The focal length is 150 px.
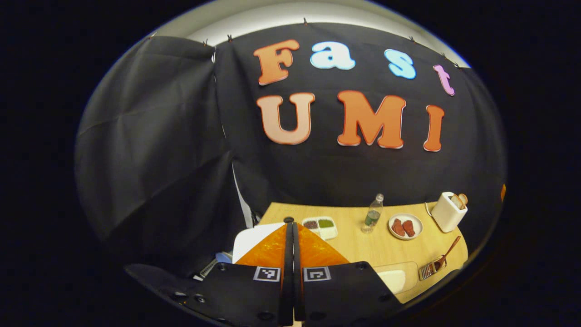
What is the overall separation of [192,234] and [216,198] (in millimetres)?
330

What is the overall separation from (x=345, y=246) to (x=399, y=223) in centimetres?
30.4

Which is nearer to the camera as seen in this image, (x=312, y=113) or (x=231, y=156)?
(x=312, y=113)

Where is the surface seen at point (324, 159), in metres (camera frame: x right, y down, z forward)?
(0.178, -0.031, 0.748)

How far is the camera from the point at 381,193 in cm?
68.5

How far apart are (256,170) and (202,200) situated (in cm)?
45.6

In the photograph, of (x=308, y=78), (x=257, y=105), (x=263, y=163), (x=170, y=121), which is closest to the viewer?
(x=170, y=121)

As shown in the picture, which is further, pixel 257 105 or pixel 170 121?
pixel 257 105

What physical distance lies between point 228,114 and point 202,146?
0.328 m

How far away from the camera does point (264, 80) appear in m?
0.709

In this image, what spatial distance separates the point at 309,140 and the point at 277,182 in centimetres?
38.2

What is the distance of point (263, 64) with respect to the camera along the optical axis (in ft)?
2.192

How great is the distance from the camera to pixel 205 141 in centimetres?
75.2

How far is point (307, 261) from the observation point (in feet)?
0.256

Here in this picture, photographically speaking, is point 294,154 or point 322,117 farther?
point 294,154

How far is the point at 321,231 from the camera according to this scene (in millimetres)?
571

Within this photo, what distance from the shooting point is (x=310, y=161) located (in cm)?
78.2

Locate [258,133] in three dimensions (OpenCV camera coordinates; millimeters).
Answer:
(-207, -225, 889)

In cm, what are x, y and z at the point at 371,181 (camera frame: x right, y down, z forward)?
(43.2, 10.4, 68.9)

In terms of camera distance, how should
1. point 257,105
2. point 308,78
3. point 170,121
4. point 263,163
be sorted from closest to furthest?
point 170,121
point 308,78
point 257,105
point 263,163

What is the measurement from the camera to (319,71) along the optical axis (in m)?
0.583

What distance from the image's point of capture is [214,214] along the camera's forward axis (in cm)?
82.5

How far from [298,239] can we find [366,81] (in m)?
0.761
